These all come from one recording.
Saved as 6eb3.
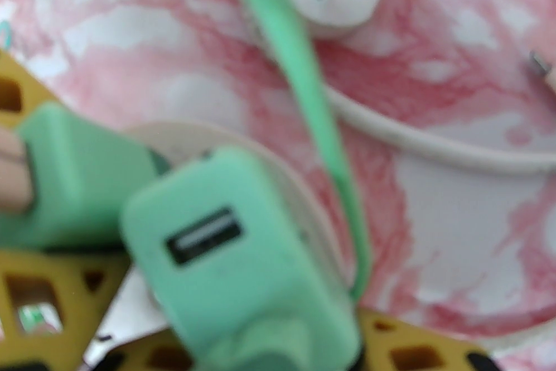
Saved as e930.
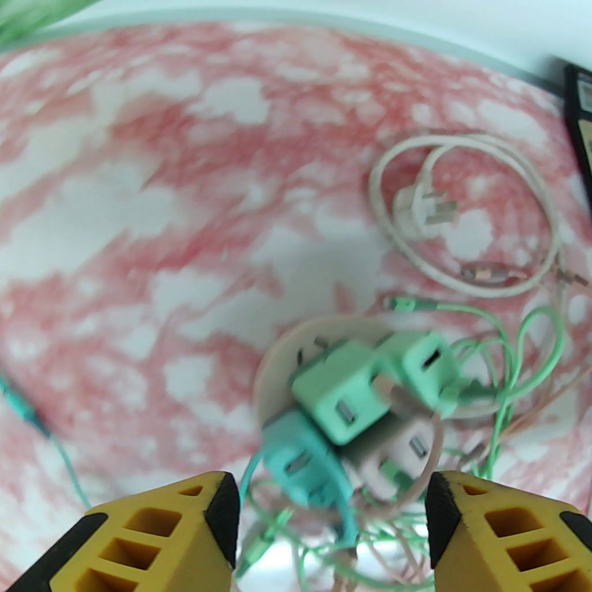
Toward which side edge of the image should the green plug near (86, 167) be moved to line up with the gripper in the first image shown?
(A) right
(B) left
A
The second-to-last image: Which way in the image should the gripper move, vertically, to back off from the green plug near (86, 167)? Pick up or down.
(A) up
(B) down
B
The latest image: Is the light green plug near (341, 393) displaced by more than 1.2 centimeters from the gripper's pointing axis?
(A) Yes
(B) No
A
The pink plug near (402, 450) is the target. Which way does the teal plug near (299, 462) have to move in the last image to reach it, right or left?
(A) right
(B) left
A
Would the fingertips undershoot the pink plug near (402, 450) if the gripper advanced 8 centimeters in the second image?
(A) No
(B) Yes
A
